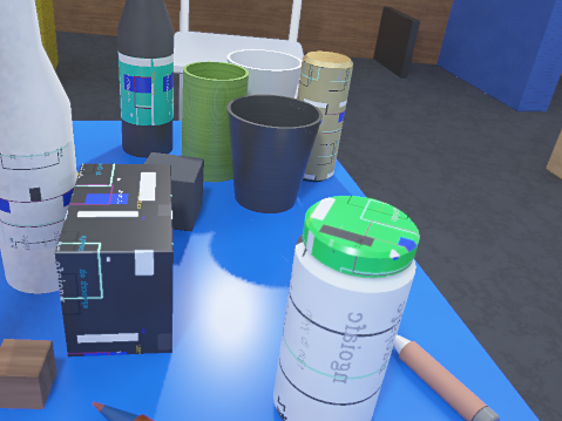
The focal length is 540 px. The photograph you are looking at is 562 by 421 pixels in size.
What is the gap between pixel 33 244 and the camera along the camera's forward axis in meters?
0.37

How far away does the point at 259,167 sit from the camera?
0.50 meters

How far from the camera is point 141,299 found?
1.085 ft

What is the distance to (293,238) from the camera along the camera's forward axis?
19.68 inches

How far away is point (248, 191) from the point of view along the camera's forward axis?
1.716 feet

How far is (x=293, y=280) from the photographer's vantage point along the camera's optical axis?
279 millimetres

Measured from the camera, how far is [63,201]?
370mm

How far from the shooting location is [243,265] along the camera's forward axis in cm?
45.4

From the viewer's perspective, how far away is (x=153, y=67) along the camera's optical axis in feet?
1.84

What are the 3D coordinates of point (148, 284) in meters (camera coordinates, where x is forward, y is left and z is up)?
(0.326, 0.082, -0.046)
